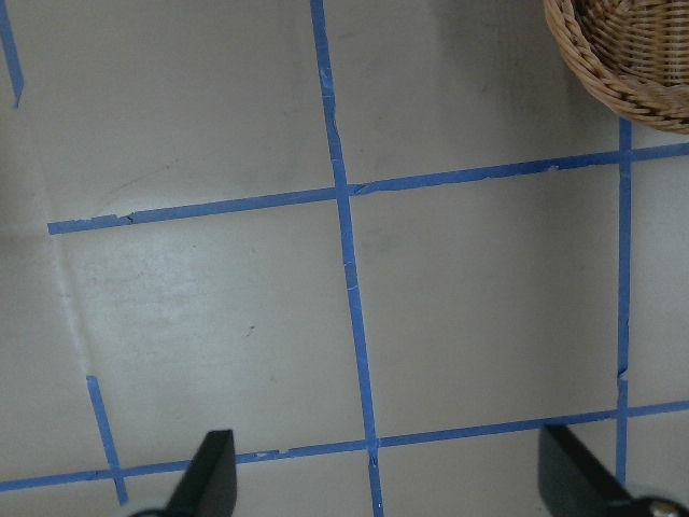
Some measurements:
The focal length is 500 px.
Camera-to-pixel x=604, y=91 range (meters)? A rough figure will do.
0.33

what is distance of pixel x=452, y=457 to the camera
Report lengths in meters. A rough figure will do.
0.48

Which is closest to the camera between pixel x=60, y=41 and pixel x=366, y=430?
pixel x=60, y=41

Give me the range from the camera to pixel x=196, y=152. Report lengths in meters. A rough figure will do.
0.40

Camera distance of pixel x=144, y=228 (meters)? A rough figure will do.
0.42

distance from camera to pixel x=429, y=268 (meters)? A rough figure will do.
0.43

